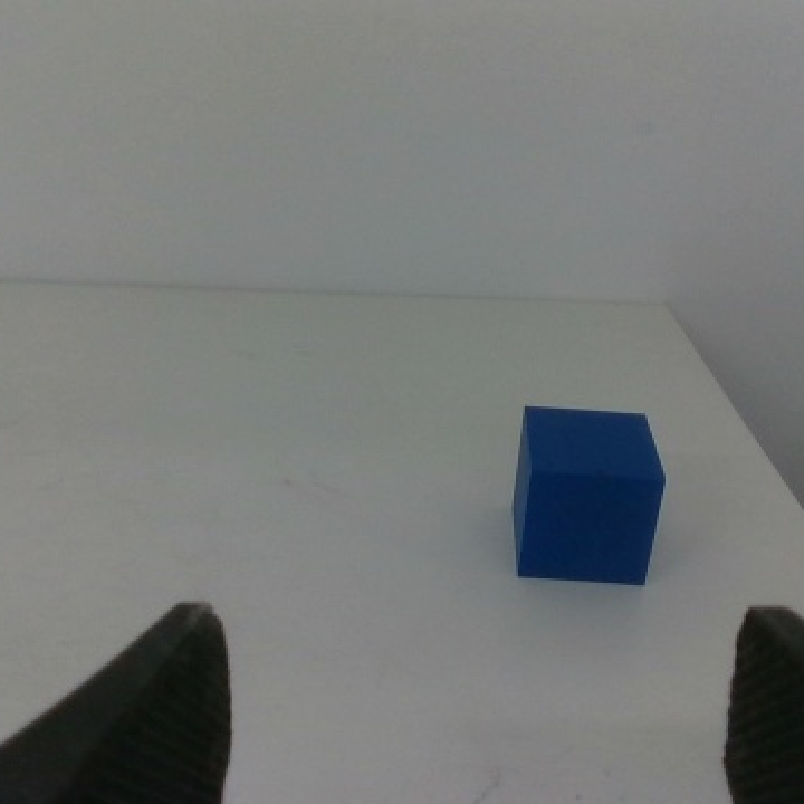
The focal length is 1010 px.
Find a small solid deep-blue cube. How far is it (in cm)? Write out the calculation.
Position in the image: (590, 465)
Edge pixels: (583, 578), (595, 411)
Apparent size = √((595 - 583)² + (578 - 411)²) = 167 px
Real size ≈ 6.7 cm
Distance from the camera = focal length × real size / apparent size = 1010 × 6.7 / 167 = 40.5 cm
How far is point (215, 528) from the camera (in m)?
0.411
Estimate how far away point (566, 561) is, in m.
0.386
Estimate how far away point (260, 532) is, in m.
0.409
